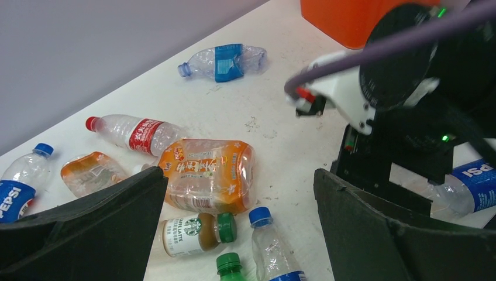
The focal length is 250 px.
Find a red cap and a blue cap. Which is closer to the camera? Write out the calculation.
Red cap: at (92, 120), depth: about 52.2 cm
Blue cap: at (259, 213), depth: about 34.0 cm
Comparison: 34.0 < 52.2
Closer: blue cap
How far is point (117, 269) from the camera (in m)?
0.095
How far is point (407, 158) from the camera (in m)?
0.217
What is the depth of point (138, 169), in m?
0.474
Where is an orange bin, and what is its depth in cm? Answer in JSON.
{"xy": [345, 19], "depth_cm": 51.6}
